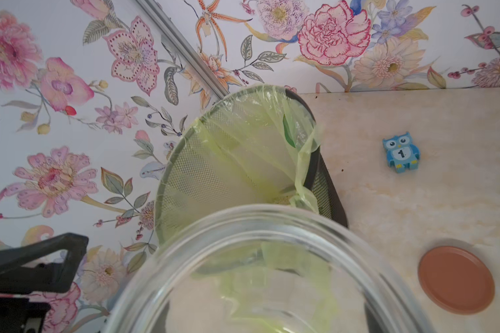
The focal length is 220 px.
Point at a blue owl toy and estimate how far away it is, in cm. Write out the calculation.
Pixel: (402, 151)
Opposite edges: (398, 136), (406, 168)
Apparent size = sqrt((406 - 398)^2 + (168 - 136)^2) = 33 px
Physical size: about 6.2 cm
Depth = focal length * physical size / apparent size = 220 * 6.2 / 33 = 41.3 cm
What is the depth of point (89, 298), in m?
0.600
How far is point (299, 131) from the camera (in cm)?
26.6
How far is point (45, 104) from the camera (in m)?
0.481
